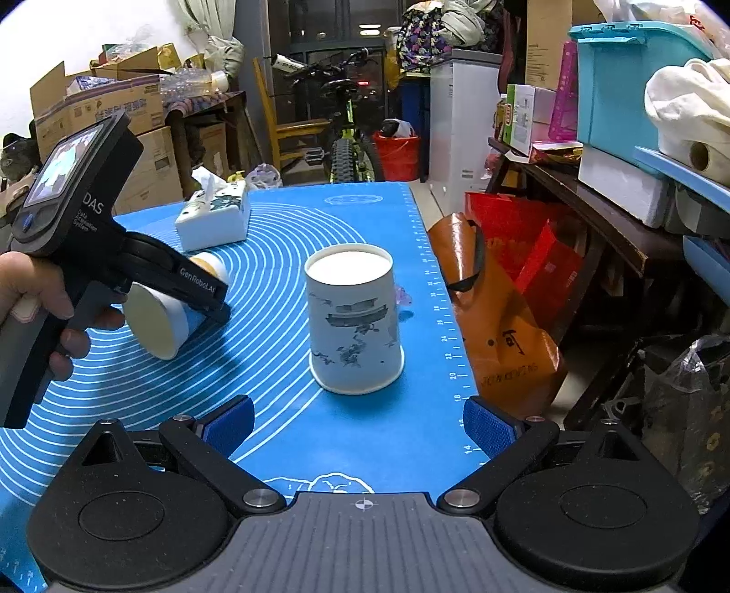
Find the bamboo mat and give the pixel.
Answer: I can't answer that: there isn't a bamboo mat in the photo.
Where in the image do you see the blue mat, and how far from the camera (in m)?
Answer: (283, 434), 0.197m
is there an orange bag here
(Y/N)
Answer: Y
